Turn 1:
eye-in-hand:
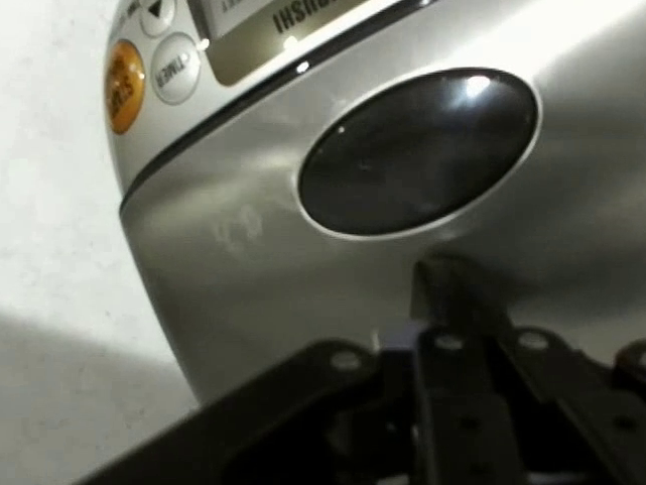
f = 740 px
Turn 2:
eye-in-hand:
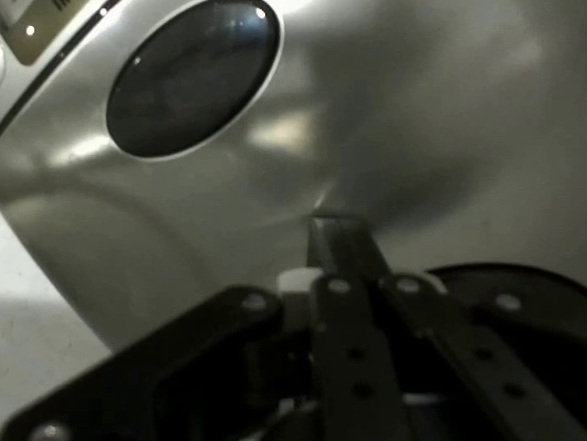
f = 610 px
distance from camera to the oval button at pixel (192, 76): 6 in.
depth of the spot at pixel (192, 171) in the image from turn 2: 7 in.
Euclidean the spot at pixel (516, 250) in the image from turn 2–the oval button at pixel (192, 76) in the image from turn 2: 4 in.
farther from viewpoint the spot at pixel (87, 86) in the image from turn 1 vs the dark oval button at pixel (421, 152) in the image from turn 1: The spot at pixel (87, 86) in the image from turn 1.
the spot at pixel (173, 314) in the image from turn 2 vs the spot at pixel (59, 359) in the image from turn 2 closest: The spot at pixel (173, 314) in the image from turn 2.
